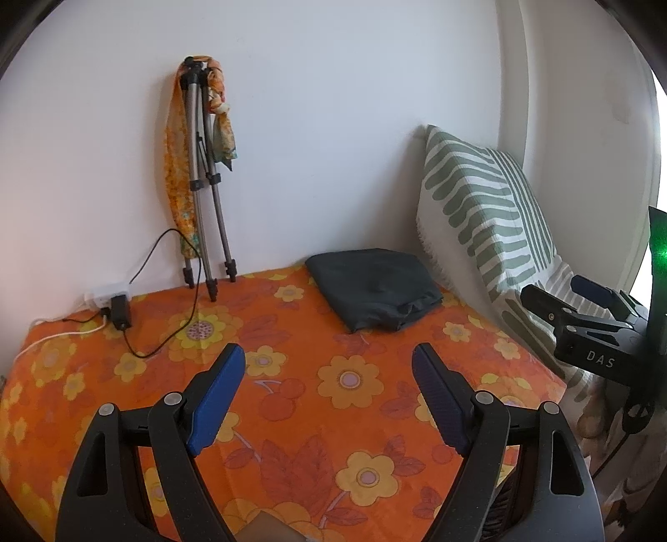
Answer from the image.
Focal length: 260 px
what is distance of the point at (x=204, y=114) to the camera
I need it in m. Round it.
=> 0.34
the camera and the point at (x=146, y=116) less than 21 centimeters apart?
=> Nope
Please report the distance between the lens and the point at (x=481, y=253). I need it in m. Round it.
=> 0.50
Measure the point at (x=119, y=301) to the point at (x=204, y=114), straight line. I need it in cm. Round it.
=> 38
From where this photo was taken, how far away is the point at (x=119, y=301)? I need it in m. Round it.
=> 0.36
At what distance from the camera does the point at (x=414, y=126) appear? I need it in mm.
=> 561
